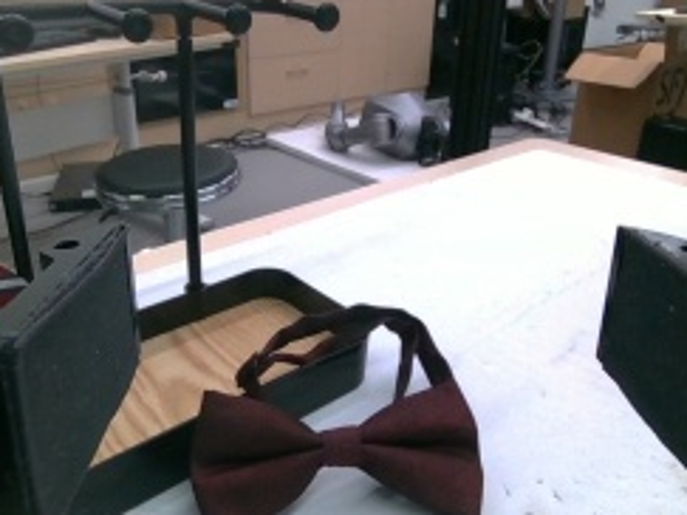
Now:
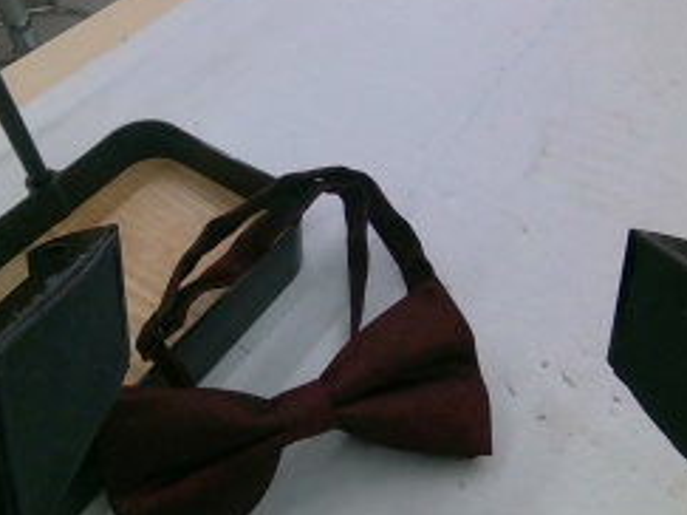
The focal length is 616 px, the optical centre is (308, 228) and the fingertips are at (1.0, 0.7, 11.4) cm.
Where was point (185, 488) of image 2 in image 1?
[242, 474]
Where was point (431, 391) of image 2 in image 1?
[436, 457]
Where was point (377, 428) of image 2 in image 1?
[391, 470]
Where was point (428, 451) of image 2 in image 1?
[428, 505]
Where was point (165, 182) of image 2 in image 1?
[275, 313]
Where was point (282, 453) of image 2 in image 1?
[317, 474]
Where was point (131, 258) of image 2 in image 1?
[239, 351]
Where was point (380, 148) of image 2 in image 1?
[441, 325]
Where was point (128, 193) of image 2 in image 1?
[249, 314]
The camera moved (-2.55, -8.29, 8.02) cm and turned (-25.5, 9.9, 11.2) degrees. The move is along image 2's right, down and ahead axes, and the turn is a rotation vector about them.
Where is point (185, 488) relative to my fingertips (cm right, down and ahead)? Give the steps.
Match in image 1: (242, 474)
Lens distortion: small
Without the rotation = (242, 474) rotated by (25.5, -9.9, -11.2) degrees = (161, 209)
Shift in y = 209 − 488 = -279 px
Pixels from centre = 209 − 228 = -19 px
Depth = (focal length × move down − pixels from centre × move ahead) ÷ shift = (616 × (-8.29) − (-19) × 8.02) ÷ (-279) = (-5106.64 − (-152.38)) ÷ (-279) = -4954.26 ÷ (-279) = 17.8 cm
Right of the camera = (x − centre x) × depth ÷ focal length = (185 − 308) × 17.8 ÷ 616 = -3.6 cm
Down from the camera = (y − centre y) × depth ÷ focal length = (488 − 228) × 17.8 ÷ 616 = 7.5 cm
From the fingertips = (right, down, depth) − fingertips = (-3.6, 7.5, 17.8) − (1.0, 0.7, 11.4) = (-4.6, 6.8, 6.4) cm
Between the fingers? no
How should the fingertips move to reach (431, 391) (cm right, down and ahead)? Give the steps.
Match in image 1: (436, 457)
Lens distortion: small
Without the rotation = (436, 457) rotated by (25.5, -9.9, -11.2) degrees = (336, 156)
Shift in y = 156 − 391 = -235 px
Pixels from centre = 156 − 228 = -72 px
Depth = (focal length × move down − pixels from centre × move ahead) ÷ shift = (616 × (-8.29) − (-72) × 8.02) ÷ (-235) = (-5106.64 − (-577.44)) ÷ (-235) = -4529.2 ÷ (-235) = 19.3 cm
Right of the camera = (x − centre x) × depth ÷ focal length = (431 − 308) × 19.3 ÷ 616 = 3.9 cm
Down from the camera = (y − centre y) × depth ÷ focal length = (391 − 228) × 19.3 ÷ 616 = 5.1 cm
From the fingertips = (right, down, depth) − fingertips = (3.9, 5.1, 19.3) − (1.0, 0.7, 11.4) = (2.9, 4.4, 7.9) cm
Between the fingers? no
